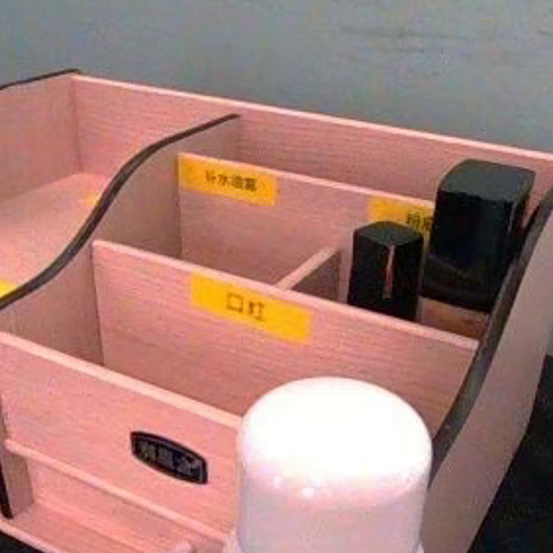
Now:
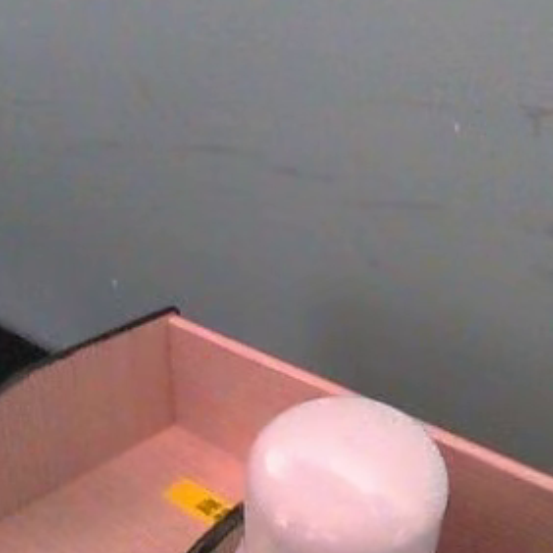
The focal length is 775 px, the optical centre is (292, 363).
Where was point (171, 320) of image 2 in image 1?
[75, 77]
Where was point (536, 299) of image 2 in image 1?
[345, 51]
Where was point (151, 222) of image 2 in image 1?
[33, 43]
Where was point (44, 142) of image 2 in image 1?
out of view
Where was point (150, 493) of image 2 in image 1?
[72, 201]
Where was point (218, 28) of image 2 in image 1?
out of view
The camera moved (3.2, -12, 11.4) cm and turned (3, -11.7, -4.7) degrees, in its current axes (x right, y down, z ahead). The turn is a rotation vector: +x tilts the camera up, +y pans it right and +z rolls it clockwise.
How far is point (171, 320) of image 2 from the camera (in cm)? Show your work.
In image 1: (75, 77)
Lens distortion: small
Without the rotation = (75, 77) rotated by (-3, 11.7, 4.7) degrees = (262, 121)
Disparity in y = 121 − 320 = -199 px
Pixels from centre = 121 − 363 = -242 px
Depth = (focal length × move down − pixels from centre × move ahead) / disparity = (775 × (-12) − (-242) × 11.4) / (-199) = (-9300 − (-2758.8)) / (-199) = -6541.2 / (-199) = 32.9 cm
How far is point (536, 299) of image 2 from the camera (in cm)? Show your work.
In image 1: (345, 51)
Lens distortion: small
Without the rotation = (345, 51) rotated by (-3, 11.7, 4.7) degrees = (530, 98)
Disparity in y = 98 − 299 = -201 px
Pixels from centre = 98 − 363 = -265 px
Depth = (focal length × move down − pixels from centre × move ahead) / disparity = (775 × (-12) − (-265) × 11.4) / (-201) = (-9300 − (-3021)) / (-201) = -6279 / (-201) = 31.2 cm
